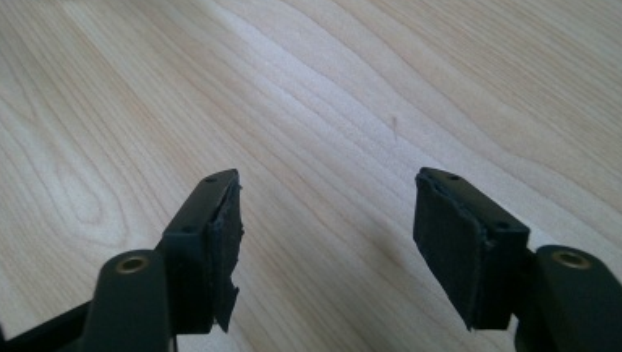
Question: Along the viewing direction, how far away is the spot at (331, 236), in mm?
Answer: 124 millimeters

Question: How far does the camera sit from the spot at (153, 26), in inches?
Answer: 6.0 inches

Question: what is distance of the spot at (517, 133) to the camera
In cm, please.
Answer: 13.6 centimeters

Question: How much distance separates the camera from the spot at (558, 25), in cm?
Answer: 15.2 centimeters

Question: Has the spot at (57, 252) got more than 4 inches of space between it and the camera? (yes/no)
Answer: yes

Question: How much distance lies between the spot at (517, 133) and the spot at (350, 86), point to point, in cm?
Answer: 6.6 centimeters

